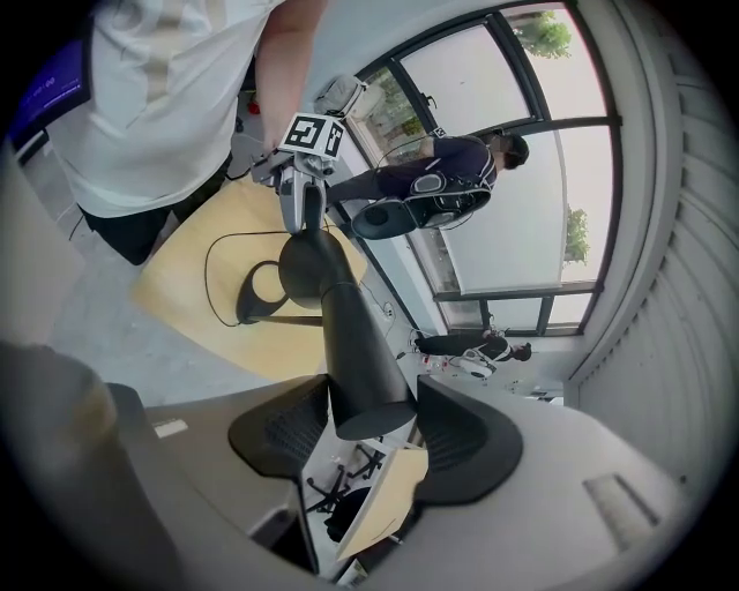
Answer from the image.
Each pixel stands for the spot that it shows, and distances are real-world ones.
[request] Please determine how far apart the spot at pixel (499, 210) and the spot at pixel (401, 435) are. Tell me briefly.
[reply] roughly 322 cm
[request] Length of the straight line joining the spot at pixel (248, 199) and the spot at pixel (464, 266)? Tell me briefly.
[reply] It comes to 208 cm.
[request] please estimate depth for the spot at pixel (499, 210)
Tell me briefly.
[reply] Approximately 129 cm.
[request] How far away from the viewer does the spot at pixel (248, 199) sit? Tell me briefly.
[reply] Roughly 44 cm.
[request] How far does the spot at pixel (524, 354) lie from the point of view of this shot? Tell me briefly.
[reply] Close to 164 cm.
[request] Where along the depth axis is the spot at pixel (445, 359), counting from the camera? Tell me briefly.
[reply] It's roughly 242 cm from the lens.
[request] Which sits further from the lens, the spot at pixel (278, 227) or the spot at pixel (401, 435)? Tell me briefly.
[reply] The spot at pixel (401, 435) sits farther back.
[request] Estimate how far from the lens the spot at pixel (464, 266) is. Tell me briefly.
[reply] 190 cm from the camera.
